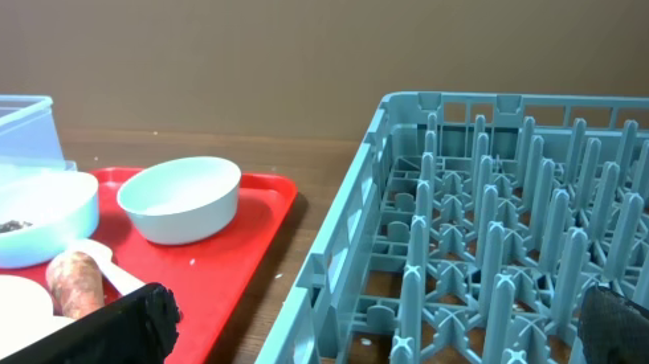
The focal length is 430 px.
Q: If this photo were flipped left to right, which half would the part of the red tray @ x=204, y=269 appear in, left or right?
A: Right.
Q: If this photo were printed across a two-page spread, which page would the red tray @ x=204, y=269 be on, right or left?
A: Left.
